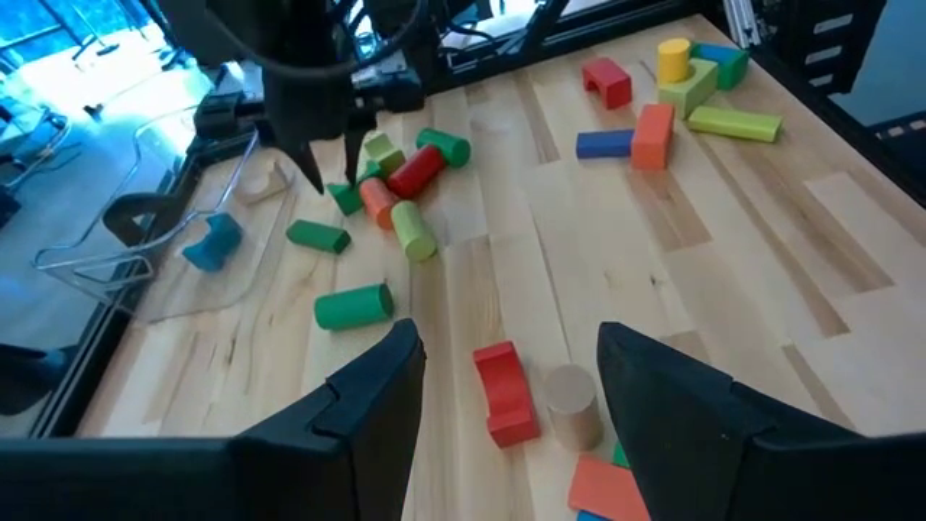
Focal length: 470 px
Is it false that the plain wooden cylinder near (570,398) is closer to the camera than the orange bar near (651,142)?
no

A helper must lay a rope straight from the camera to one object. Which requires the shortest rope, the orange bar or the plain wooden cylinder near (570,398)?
the plain wooden cylinder

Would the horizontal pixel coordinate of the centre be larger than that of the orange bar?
no

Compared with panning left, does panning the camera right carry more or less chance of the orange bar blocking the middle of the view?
more

